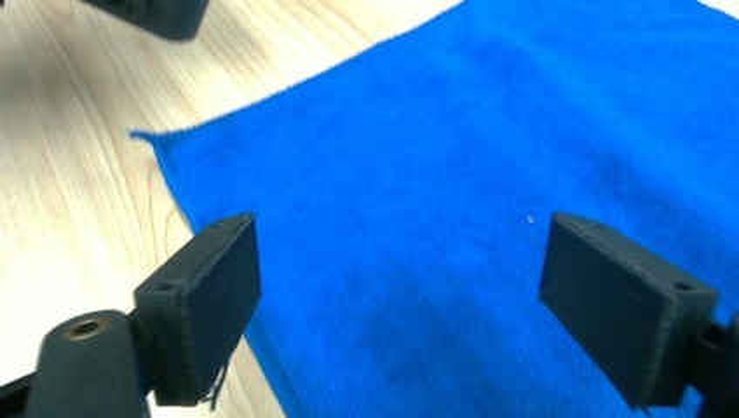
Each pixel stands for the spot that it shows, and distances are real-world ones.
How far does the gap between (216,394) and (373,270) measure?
6.9cm

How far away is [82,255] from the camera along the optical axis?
0.157 meters

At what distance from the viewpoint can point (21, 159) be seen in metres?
0.183

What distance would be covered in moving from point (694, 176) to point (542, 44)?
0.323 feet

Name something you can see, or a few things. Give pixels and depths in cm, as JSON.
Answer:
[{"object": "cloth", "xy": [454, 216], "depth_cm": 15.5}]

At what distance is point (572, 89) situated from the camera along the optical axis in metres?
0.187

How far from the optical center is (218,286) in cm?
7.5

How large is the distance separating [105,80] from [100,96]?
0.012m

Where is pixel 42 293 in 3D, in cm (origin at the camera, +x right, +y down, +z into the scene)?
(-13.0, 3.4, 15.0)

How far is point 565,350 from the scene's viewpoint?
12.9 centimetres

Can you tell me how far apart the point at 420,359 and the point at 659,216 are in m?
0.113

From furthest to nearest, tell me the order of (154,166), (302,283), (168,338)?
(154,166) → (302,283) → (168,338)

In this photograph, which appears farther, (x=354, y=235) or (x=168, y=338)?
(x=354, y=235)

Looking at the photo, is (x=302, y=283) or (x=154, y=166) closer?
(x=302, y=283)

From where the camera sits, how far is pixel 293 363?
5.21 inches

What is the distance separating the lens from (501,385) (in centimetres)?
12.5

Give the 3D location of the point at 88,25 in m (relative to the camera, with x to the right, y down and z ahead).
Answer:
(-0.173, -0.113, 0.232)

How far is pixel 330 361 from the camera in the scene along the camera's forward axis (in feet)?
0.433
